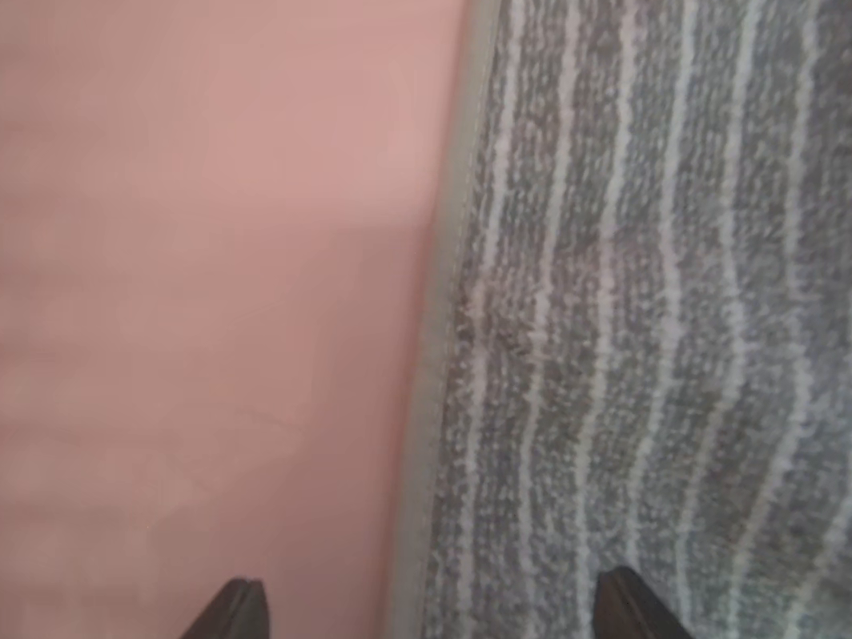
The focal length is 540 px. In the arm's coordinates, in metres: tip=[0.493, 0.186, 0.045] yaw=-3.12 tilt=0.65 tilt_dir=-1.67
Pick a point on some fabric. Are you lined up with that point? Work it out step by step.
Fabric: at (791, 255)
Spot straight below the gripper: (395, 579)
Gap right in the image ≈ 0.074 m
Gap up in the image ≈ 0.059 m
Image right, in the arm's axes = (cos(yaw), sin(yaw)) = (cos(-3.12), sin(-3.12)) = (-1.000, -0.022)
Image up, in the arm's axes = (-sin(yaw), cos(yaw)) = (0.022, -1.000)
Move = gap right · image right + gap up · image up = 0.074 · (-1.000, -0.022) + 0.059 · (0.022, -1.000) = (-0.073, -0.061) m
New position = tip + move = (0.493, 0.186) + (-0.073, -0.061) = (0.420, 0.125) m
Length of the move = √((-0.073)² + (-0.061)²) = 0.095 m
Lined up (within 0.02 m)? 0.095 ≥ 0.02, so no
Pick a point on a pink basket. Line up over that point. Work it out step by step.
Pink basket: at (38, 75)
Spot straight below the gripper: (395, 579)
Gap right in the image ≈ -0.075 m
Gap up in the image ≈ 0.094 m
Image right, in the arm's axes = (cos(yaw), sin(yaw)) = (cos(-3.12), sin(-3.12)) = (-1.000, -0.022)
Image up, in the arm's axes = (-sin(yaw), cos(yaw)) = (0.022, -1.000)
Move = gap right · image right + gap up · image up = -0.075 · (-1.000, -0.022) + 0.094 · (0.022, -1.000) = (0.077, -0.092) m
New position = tip + move = (0.493, 0.186) + (0.077, -0.092) = (0.570, 0.094) m
Length of the move = √(0.077² + (-0.092)²) = 0.120 m
Lined up before moving (within 0.02 m)? 0.120 ≥ 0.02, so no
